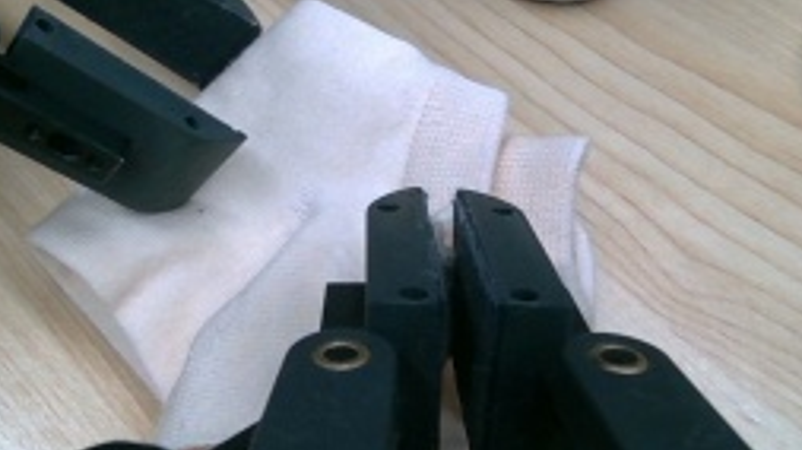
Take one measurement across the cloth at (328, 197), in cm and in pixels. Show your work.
True size ≈ 8.0 cm
Endpoints: (70, 290), (503, 134)
Size in pixels = √((503 - 70)² + (290 - 134)²) = 460 px
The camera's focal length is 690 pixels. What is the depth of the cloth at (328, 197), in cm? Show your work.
Depth = focal length × true size / size in pixels = 690 × 8.0 / 460 = 12.0 cm
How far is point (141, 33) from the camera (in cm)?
15.2
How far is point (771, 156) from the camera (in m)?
0.169
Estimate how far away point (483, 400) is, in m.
0.076
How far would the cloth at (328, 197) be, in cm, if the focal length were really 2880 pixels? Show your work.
Depth = focal length × true size / size in pixels = 2880 × 8.0 / 460 = 50.1 cm
